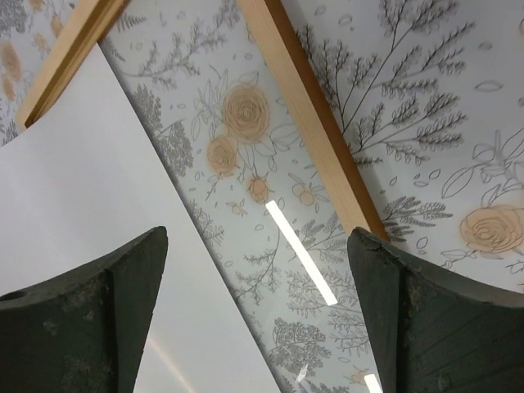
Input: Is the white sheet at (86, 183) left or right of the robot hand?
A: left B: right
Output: A
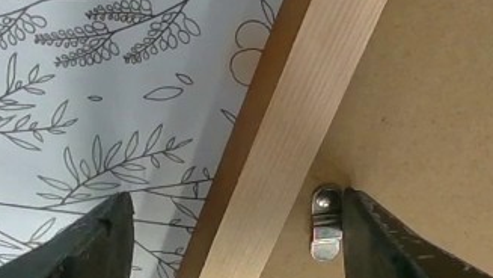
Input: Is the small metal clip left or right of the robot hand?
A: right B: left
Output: A
